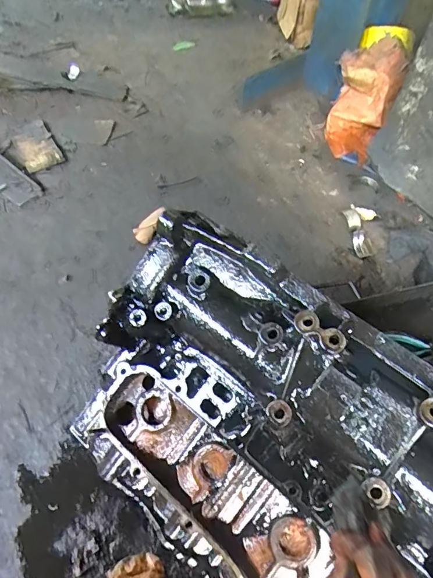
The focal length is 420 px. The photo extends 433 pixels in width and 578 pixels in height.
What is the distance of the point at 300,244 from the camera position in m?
0.986

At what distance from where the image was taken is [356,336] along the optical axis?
1.349 feet

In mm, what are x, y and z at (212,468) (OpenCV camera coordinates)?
(-4, 211, 490)

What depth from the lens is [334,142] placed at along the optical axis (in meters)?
1.191

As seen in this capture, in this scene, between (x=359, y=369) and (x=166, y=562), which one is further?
(x=166, y=562)

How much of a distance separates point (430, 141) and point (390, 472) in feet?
2.963

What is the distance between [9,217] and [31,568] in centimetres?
78.0

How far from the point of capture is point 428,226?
1024 millimetres

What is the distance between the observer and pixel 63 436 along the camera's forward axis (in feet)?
2.403

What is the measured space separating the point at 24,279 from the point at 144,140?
0.525 m

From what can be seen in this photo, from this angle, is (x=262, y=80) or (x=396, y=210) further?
(x=262, y=80)

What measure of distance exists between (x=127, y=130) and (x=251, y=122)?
0.370 m

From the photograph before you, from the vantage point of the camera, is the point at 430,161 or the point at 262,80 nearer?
the point at 430,161

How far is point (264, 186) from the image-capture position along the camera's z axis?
110.7 cm

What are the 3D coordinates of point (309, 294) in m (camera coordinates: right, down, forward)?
(0.097, 0.006, 0.435)

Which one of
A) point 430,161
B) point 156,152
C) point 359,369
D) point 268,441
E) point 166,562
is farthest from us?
point 156,152

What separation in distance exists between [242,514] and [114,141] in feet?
3.297

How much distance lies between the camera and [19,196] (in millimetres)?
1068

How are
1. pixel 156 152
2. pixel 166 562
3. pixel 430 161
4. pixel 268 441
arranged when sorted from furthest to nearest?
pixel 156 152 > pixel 430 161 > pixel 166 562 > pixel 268 441

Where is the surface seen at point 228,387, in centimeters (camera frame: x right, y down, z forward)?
(1.4, 11.3, 47.9)

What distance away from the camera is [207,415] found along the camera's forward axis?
48.1cm

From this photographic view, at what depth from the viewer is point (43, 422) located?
0.743 meters

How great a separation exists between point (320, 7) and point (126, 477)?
1.267m
